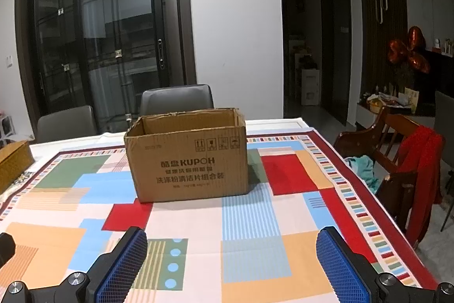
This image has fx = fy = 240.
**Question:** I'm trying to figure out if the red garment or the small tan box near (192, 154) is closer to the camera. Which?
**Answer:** The small tan box.

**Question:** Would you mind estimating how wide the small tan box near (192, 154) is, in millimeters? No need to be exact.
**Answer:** 230 mm.

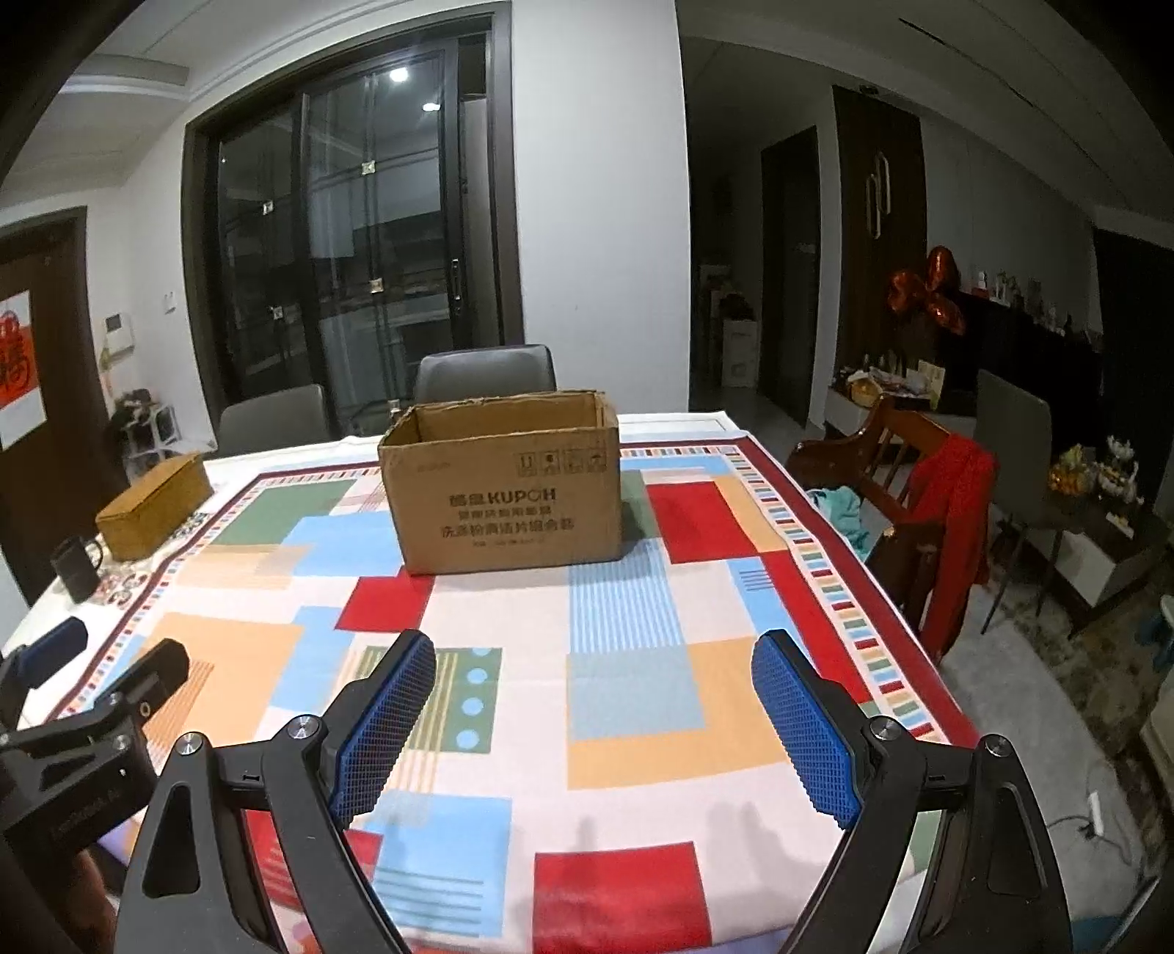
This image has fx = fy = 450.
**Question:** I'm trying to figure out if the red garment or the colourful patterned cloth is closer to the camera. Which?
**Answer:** The colourful patterned cloth.

